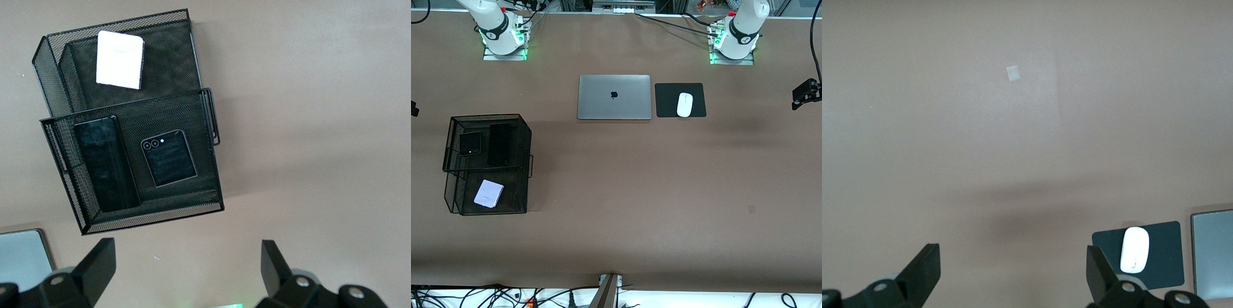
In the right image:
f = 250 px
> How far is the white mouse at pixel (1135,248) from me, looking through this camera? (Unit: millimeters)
Roughly 560 millimeters.
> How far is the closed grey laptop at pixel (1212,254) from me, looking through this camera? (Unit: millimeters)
Roughly 571 millimeters.
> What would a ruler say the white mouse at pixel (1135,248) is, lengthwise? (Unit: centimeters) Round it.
That's around 11 centimeters.
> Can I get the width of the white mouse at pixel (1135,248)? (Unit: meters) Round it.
Looks like 0.06 meters.
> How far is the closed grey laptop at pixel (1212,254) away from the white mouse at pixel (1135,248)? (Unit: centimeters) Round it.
19 centimeters
